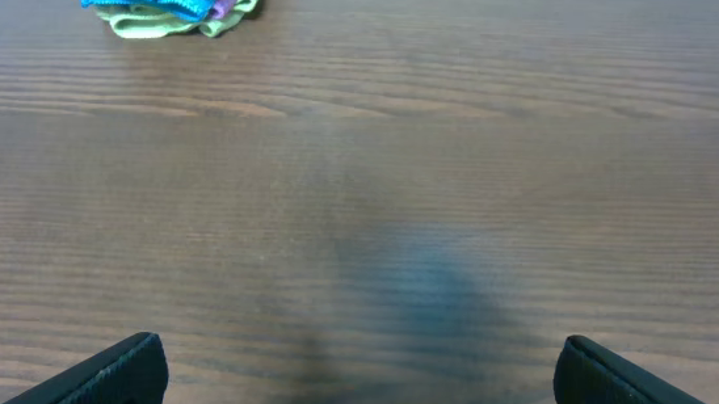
the surface at (45, 135)–the surface at (265, 89) distance ... 15.2 cm
range to the surface at (684, 242) ... 24.6 cm
the surface at (74, 230) distance from the surface at (587, 112) ... 34.8 cm
